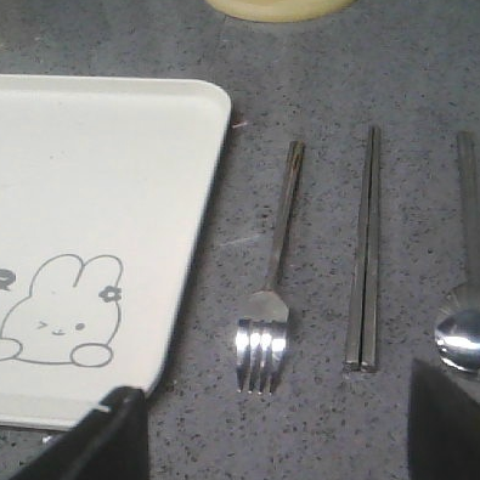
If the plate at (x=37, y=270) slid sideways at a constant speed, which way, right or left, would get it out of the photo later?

Right

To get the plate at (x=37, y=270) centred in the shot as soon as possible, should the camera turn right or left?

Left

